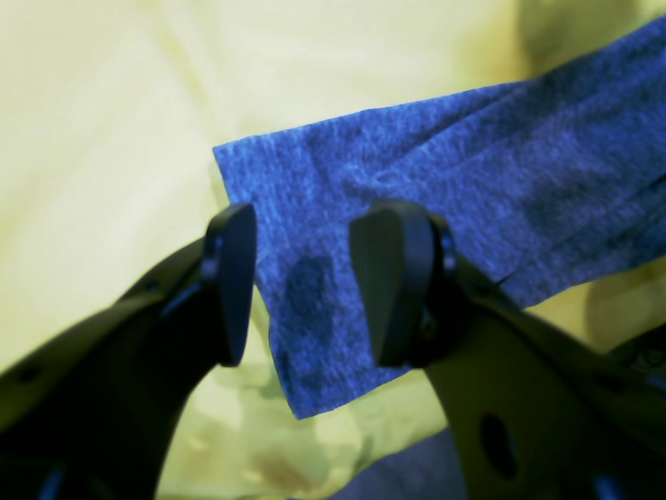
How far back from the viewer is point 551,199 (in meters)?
0.204

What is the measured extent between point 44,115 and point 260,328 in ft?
0.458

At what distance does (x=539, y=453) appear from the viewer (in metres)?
0.062

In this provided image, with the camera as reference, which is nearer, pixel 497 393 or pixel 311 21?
pixel 497 393

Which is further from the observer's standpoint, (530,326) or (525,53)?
(525,53)

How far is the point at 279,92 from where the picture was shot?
0.606 feet

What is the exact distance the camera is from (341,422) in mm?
204

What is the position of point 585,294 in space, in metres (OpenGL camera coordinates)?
(0.147, -0.026, -0.222)

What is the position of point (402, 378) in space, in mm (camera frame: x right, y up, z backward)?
(38, -71, -208)

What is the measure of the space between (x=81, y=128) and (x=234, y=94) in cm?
7.1

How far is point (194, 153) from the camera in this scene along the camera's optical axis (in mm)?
180

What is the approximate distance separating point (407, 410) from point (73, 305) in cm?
18.0

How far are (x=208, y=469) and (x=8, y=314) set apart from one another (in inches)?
4.81

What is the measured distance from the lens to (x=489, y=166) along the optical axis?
0.200 m

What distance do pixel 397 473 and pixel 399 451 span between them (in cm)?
1.3

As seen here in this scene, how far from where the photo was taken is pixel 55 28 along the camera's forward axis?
0.541 ft

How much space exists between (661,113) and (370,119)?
170 millimetres

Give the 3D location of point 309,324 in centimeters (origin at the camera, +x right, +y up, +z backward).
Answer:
(-1.2, -3.7, -18.5)

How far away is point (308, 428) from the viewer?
20.1cm

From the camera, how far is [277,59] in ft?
0.600
